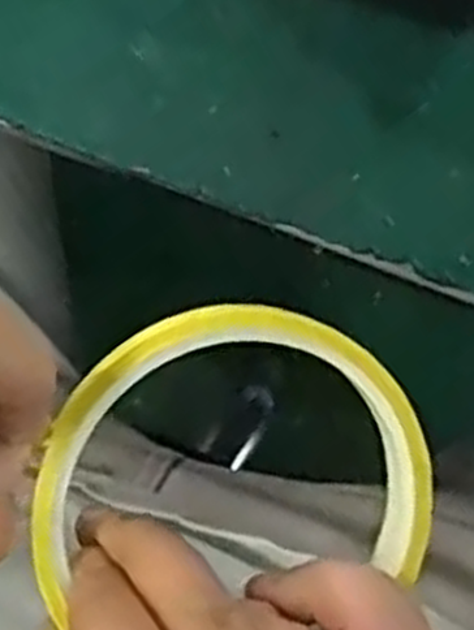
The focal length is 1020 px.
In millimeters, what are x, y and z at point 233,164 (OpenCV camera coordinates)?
(-1, -45, 299)

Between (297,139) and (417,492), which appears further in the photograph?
(297,139)

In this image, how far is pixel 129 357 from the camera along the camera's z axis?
0.766 ft

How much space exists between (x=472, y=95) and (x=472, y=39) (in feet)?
0.056

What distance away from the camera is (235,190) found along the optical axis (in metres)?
0.299

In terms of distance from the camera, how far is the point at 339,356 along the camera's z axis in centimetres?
23.9

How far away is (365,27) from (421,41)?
0.017 metres

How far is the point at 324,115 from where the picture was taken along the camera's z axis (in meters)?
0.300

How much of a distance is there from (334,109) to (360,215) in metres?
0.033

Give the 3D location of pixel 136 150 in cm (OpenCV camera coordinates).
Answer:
(-3.0, -4.9, 29.7)

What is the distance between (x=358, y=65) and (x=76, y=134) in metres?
0.087

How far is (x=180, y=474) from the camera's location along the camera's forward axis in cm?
41.8

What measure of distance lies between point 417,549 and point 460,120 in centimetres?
12.5

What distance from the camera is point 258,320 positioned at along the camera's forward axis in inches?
9.30

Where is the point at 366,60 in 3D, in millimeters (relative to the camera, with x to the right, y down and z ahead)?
(39, -76, 299)

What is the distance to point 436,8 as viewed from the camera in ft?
0.975

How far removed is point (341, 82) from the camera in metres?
0.300

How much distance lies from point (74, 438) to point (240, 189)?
101mm

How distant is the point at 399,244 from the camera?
295 millimetres
